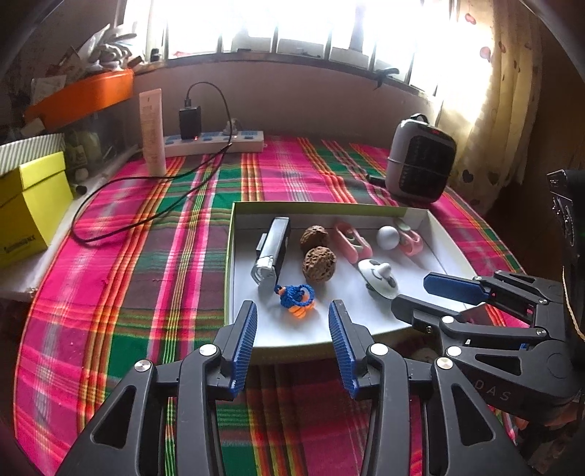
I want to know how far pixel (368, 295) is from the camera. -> 194 mm.
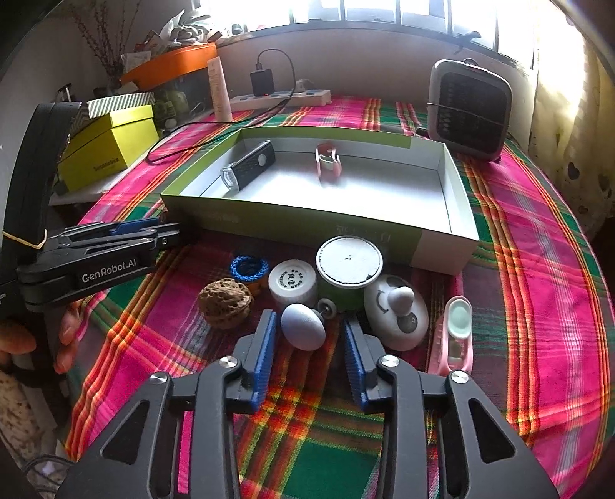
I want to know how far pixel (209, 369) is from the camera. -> 72 mm.
